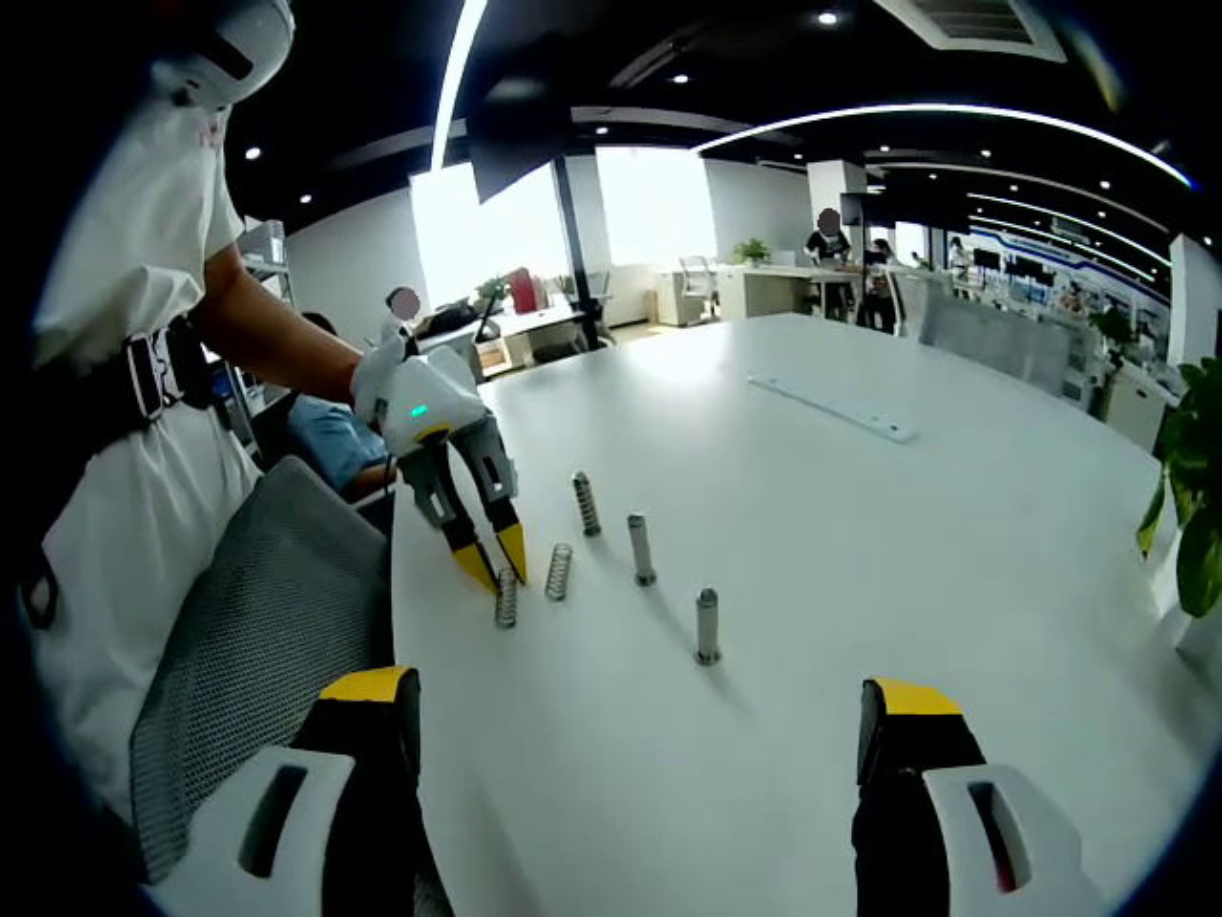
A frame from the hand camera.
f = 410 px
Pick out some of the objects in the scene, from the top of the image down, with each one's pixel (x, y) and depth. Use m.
1. green potted plant: [753, 251], 3.832 m
2. gray mesh chair: [699, 281], 4.148 m
3. white desk: [743, 291], 3.548 m
4. white desk: [512, 325], 1.040 m
5. white plastic strip: [860, 415], 0.489 m
6. metal pin: [581, 484], 0.329 m
7. metal pin: [646, 574], 0.296 m
8. metal spring: [556, 585], 0.304 m
9. metal spring: [506, 593], 0.300 m
10. metal pin: [707, 654], 0.231 m

